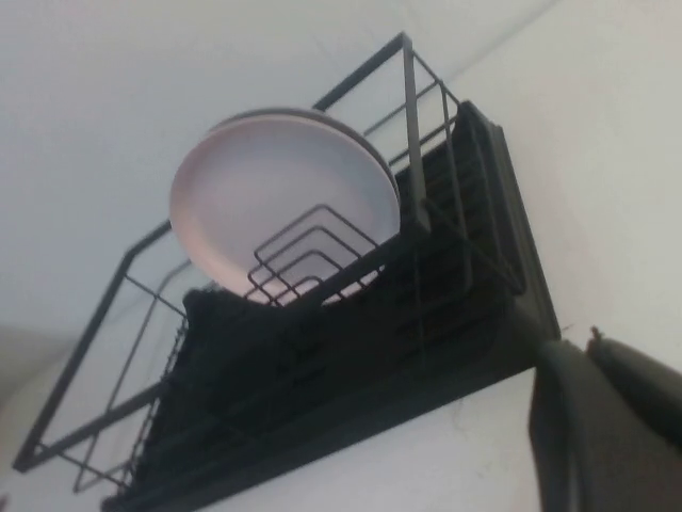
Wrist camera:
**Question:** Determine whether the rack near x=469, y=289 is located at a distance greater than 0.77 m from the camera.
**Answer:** Nope

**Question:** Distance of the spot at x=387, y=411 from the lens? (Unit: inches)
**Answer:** 17.4 in

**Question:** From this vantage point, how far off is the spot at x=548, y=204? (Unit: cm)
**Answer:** 49.1 cm

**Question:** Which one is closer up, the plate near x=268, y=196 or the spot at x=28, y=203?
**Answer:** The plate near x=268, y=196

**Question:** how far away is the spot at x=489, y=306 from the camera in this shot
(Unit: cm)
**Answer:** 39.3 cm

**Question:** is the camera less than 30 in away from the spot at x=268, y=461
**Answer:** Yep

